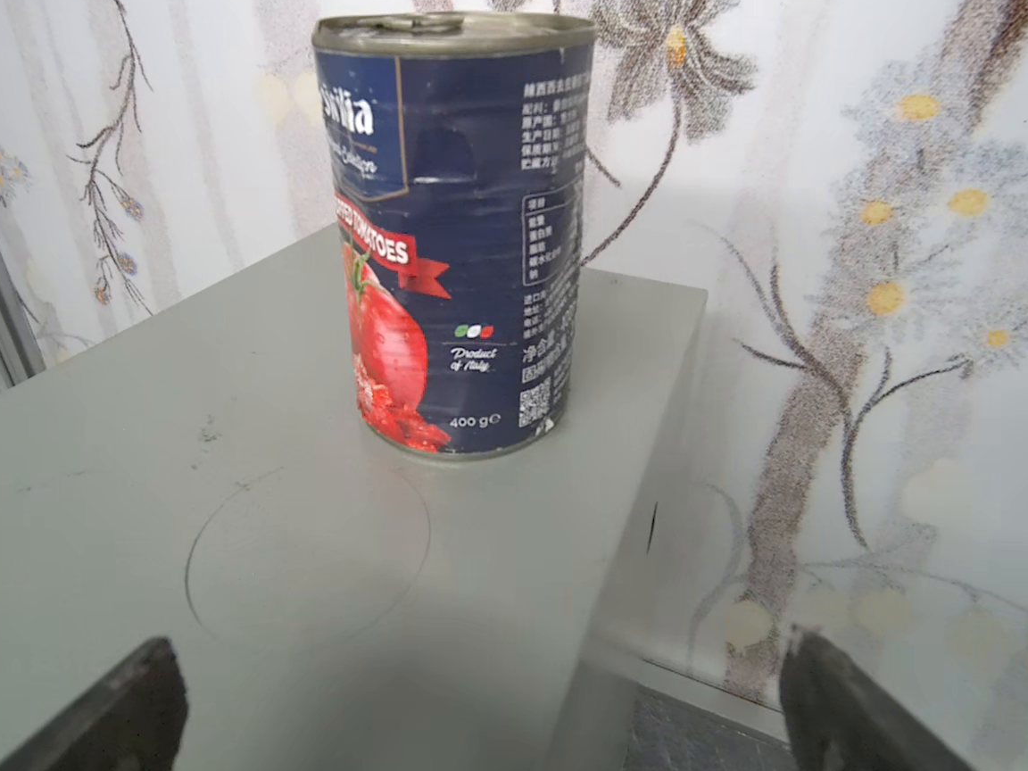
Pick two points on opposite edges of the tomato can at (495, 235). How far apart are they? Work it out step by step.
Physical size: about 6.6 cm
Edge pixels: (340, 235), (581, 235)
Apparent size = 581 - 340 = 241 px
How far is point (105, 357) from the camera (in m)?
0.231
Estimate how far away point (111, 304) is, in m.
0.634
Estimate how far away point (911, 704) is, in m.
0.446
